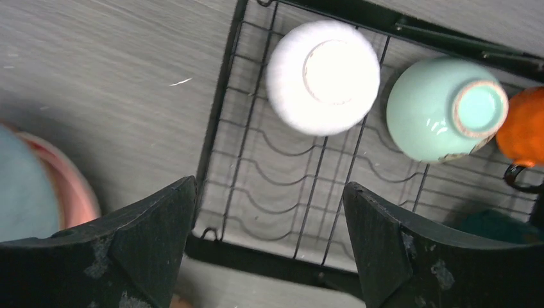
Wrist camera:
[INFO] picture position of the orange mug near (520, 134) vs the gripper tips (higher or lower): higher
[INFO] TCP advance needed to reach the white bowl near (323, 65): 12.5 cm
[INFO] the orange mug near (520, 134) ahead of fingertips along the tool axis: 12.1 cm
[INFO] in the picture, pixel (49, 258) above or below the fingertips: below
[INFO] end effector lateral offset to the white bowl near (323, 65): 4.5 cm to the right
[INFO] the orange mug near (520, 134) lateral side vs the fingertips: right
